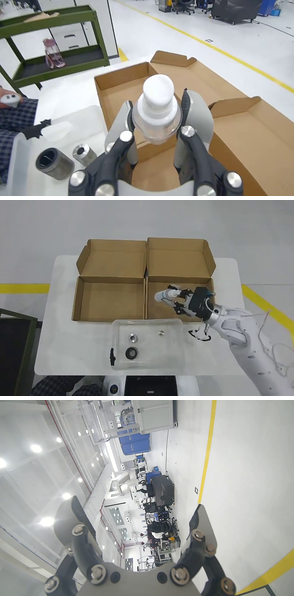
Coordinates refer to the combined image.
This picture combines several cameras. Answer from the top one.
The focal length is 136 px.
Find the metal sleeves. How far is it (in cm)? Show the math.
Position in the image: (54, 163)
Edges: (48, 175), (61, 152)
Size in the image = √((61 − 48)² + (175 − 152)²) = 26 px
True size ≈ 5.3 cm
Depth = focal length × true size ÷ size in the image = 136 × 5.3 ÷ 26 = 27.7 cm
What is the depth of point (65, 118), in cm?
32.7
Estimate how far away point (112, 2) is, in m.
5.308
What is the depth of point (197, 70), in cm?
61.6
